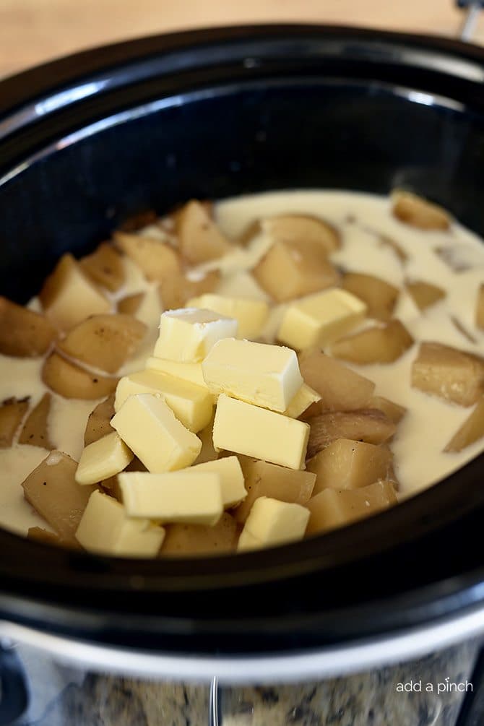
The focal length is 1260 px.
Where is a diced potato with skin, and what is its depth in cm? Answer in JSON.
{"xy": [57, 493], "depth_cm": 41.0}
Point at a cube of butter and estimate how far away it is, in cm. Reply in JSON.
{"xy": [173, 495], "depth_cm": 37.1}
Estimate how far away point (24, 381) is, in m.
0.470
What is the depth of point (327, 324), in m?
0.478
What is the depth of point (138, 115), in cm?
50.6
